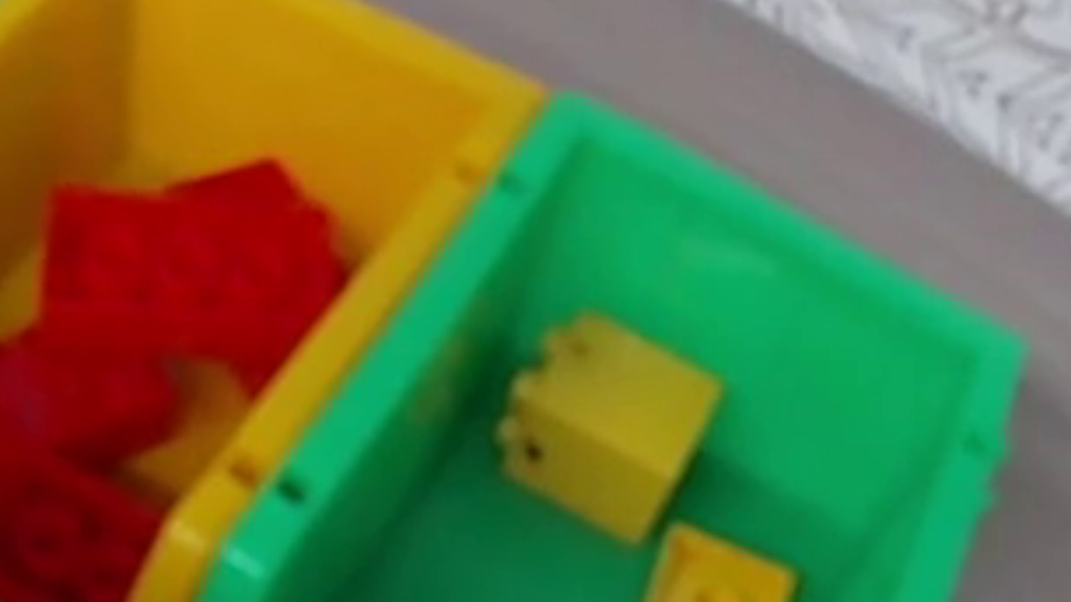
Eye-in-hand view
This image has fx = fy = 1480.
Taking x as the pixel column, increasing rightward, which object would argmin over x return: the yellow lego @ 607,418 or the red lego @ 54,537?
=> the red lego
Scanning the photo from left to right, which object comes up first: the yellow lego @ 607,418 or the red lego @ 54,537?
=> the red lego
